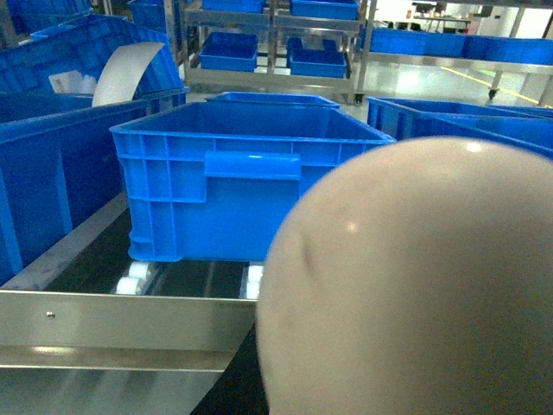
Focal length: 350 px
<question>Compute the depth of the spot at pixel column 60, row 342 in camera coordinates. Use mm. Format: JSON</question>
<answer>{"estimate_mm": 358}</answer>
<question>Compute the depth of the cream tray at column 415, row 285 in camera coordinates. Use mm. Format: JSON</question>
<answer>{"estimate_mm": 61}</answer>
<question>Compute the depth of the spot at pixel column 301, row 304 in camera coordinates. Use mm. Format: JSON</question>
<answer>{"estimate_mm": 71}</answer>
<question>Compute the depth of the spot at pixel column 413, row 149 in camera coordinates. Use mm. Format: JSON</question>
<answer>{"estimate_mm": 77}</answer>
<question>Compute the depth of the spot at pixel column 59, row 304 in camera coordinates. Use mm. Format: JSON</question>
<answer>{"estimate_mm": 340}</answer>
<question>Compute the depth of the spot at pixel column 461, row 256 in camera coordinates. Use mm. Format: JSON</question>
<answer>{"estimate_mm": 61}</answer>
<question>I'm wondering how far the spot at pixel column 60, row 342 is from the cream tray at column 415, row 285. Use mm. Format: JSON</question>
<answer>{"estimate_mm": 412}</answer>
